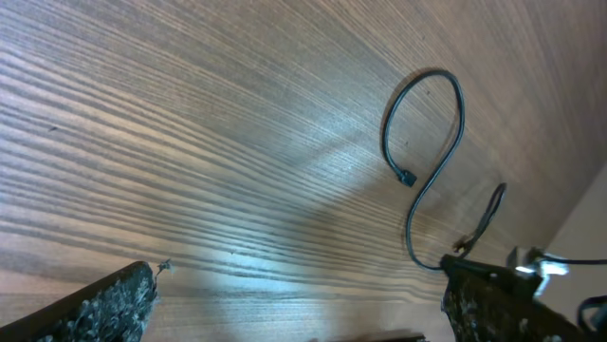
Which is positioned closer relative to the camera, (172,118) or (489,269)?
(172,118)

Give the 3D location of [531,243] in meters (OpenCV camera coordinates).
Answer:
(0.541, 0.171, 0.724)

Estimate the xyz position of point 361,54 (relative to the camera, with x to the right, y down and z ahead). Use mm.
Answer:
(49, -100, 264)

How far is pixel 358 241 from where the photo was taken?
0.369m

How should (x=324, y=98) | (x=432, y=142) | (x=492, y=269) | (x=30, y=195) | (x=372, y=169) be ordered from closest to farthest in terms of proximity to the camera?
(x=30, y=195) < (x=324, y=98) < (x=372, y=169) < (x=432, y=142) < (x=492, y=269)

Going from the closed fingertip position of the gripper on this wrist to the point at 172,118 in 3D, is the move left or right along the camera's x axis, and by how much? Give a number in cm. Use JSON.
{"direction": "left", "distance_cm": 8.8}

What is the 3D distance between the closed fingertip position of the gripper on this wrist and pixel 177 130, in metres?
0.157

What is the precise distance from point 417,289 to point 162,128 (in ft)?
1.537

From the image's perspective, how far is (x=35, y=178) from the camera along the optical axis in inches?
7.10

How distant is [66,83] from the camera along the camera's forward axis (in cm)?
17.0

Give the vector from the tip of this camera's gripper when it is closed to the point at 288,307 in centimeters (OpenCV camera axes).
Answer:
(-1.7, 12.1, 25.6)

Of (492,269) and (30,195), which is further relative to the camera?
(492,269)

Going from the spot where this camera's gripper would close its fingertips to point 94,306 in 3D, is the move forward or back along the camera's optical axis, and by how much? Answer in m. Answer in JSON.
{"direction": "back", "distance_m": 0.027}

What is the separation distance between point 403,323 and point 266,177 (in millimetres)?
429

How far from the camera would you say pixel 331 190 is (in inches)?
12.23

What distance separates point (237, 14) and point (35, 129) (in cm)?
13.7

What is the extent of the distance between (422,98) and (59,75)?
306 mm

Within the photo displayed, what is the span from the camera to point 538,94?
1.482ft

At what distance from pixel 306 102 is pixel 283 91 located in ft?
0.079

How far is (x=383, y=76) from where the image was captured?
28.6 centimetres

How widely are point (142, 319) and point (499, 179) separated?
54.8 centimetres

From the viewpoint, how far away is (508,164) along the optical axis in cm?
49.3

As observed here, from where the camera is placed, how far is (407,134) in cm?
33.6

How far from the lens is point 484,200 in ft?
1.637

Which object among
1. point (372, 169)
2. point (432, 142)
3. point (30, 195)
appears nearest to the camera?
point (30, 195)

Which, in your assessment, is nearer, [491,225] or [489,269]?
[489,269]

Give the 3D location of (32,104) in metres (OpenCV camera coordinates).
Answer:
(-0.148, -0.036, 0.166)
